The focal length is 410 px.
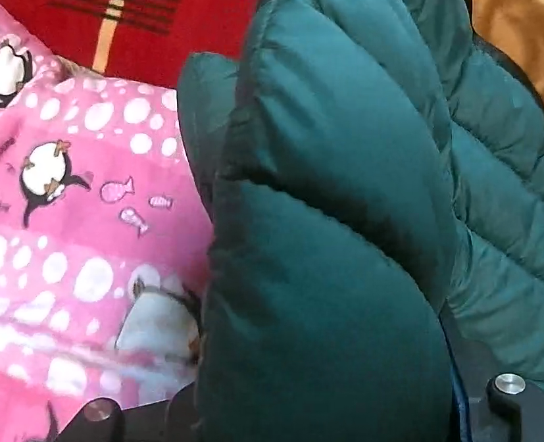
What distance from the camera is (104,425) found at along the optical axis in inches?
2.85

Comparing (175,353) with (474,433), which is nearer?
(474,433)

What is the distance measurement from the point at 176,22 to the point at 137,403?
0.804 ft

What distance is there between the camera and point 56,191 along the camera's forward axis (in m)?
0.21

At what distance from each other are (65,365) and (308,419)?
0.14 m

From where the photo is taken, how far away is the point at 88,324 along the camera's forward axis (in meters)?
0.17

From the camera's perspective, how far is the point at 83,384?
0.15 m

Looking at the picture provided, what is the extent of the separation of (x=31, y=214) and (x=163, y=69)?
0.14 metres

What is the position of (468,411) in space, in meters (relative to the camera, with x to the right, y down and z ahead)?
(0.038, 0.039, 0.069)

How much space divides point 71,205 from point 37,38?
16.9cm

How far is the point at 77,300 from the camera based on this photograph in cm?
17.3

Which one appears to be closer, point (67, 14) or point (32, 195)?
point (32, 195)

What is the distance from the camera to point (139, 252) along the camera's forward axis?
197 millimetres

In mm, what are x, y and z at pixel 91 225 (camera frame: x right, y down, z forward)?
(-96, 3, 199)

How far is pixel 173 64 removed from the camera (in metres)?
0.28

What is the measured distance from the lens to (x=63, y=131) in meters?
0.23

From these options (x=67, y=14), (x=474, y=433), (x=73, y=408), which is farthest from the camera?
(x=67, y=14)

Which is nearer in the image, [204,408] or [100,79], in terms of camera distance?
[204,408]

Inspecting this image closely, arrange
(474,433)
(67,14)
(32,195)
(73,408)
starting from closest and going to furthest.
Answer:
(474,433), (73,408), (32,195), (67,14)

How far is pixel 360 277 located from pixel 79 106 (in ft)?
0.78

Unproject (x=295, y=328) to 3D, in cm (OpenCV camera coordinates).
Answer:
(0.3, 1.7, 6.4)

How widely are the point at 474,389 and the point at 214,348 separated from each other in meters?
0.05

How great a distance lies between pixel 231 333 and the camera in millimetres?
67
